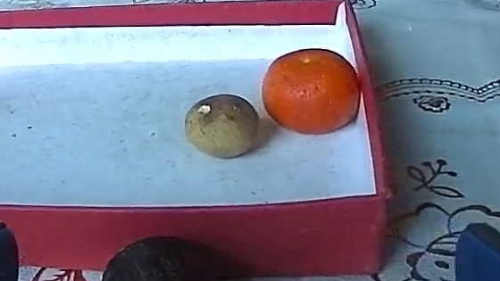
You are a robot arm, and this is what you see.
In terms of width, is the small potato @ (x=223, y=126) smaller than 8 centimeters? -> yes
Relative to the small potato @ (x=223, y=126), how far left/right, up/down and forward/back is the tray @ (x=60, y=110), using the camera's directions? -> left 8.6 centimeters, up 0.2 centimeters, forward 6.4 centimeters
